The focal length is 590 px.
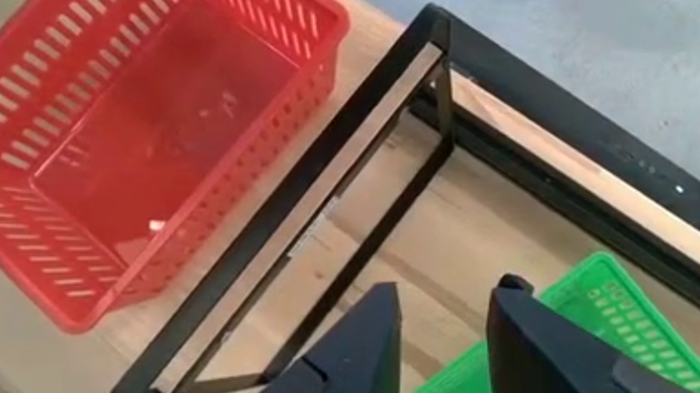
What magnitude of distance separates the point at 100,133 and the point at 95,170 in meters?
0.018

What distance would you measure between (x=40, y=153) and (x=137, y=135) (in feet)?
0.146

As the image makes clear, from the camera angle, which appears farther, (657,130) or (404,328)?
(657,130)

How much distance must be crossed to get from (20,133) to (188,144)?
0.072 meters

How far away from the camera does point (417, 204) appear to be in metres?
0.414

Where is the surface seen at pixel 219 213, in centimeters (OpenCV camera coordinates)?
(-5.5, 0.7, 25.5)

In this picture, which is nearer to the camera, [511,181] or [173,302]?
[173,302]

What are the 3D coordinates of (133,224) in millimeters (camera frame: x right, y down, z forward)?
(-100, 13, 281)

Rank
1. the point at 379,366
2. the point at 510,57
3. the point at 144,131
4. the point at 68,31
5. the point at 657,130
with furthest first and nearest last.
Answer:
the point at 657,130 > the point at 510,57 > the point at 144,131 > the point at 68,31 > the point at 379,366

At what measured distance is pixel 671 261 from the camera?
14.38 inches

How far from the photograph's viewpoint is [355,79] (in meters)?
0.278

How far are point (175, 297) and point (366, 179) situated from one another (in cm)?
19.1

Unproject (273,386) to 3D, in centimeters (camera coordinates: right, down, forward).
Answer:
(-0.9, 2.1, 6.7)

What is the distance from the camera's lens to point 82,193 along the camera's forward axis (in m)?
0.286

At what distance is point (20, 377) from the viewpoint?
1.398 ft

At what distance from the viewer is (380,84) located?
0.245 metres

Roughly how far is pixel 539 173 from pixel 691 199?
451 millimetres

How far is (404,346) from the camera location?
0.392m

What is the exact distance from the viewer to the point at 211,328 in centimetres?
24.5

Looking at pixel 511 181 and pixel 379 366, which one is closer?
pixel 379 366

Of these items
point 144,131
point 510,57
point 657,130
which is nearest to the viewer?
point 144,131

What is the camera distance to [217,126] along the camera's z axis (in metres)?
0.285
